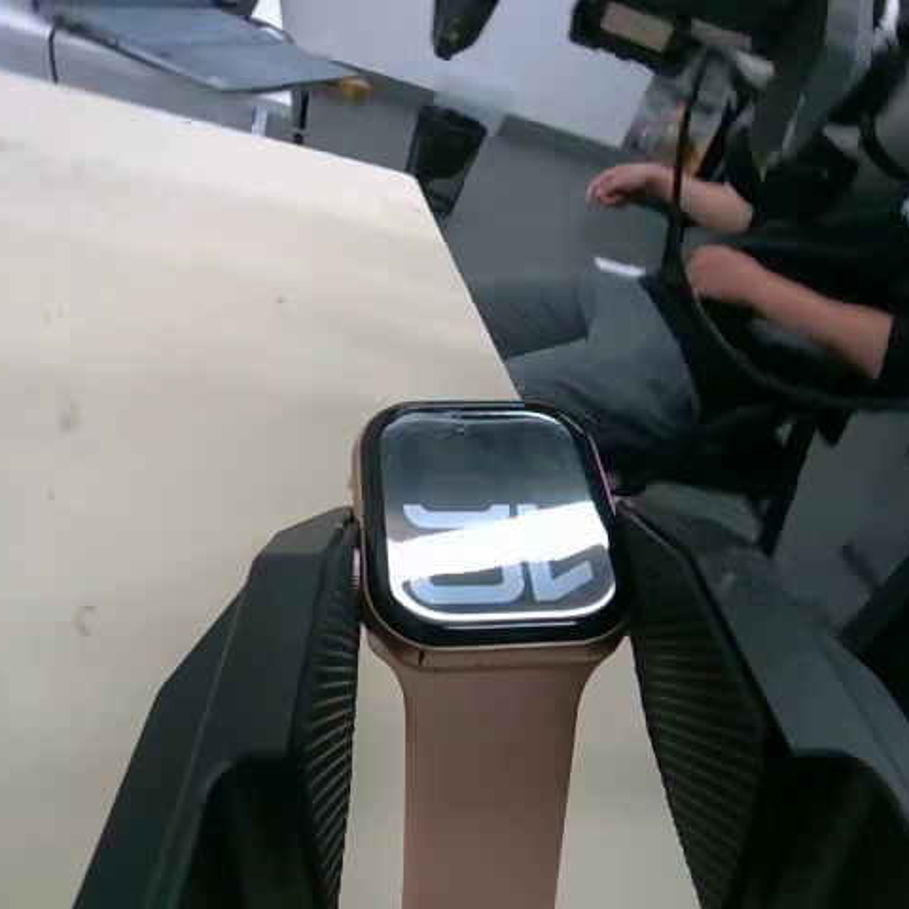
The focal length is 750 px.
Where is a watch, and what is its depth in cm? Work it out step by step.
Position in the image: (495, 605)
Opposite edges: (387, 661), (613, 647)
Size in pixels = sqrt((613 - 387)^2 + (661 - 647)^2) = 226 px
Real size: about 2.8 cm
Depth = focal length * real size / size in pixels = 750 * 2.8 / 226 = 9.3 cm
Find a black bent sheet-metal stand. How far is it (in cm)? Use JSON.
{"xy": [781, 690], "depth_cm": 6.0}
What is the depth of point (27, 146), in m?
0.456
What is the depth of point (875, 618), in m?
0.507
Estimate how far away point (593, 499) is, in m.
0.103
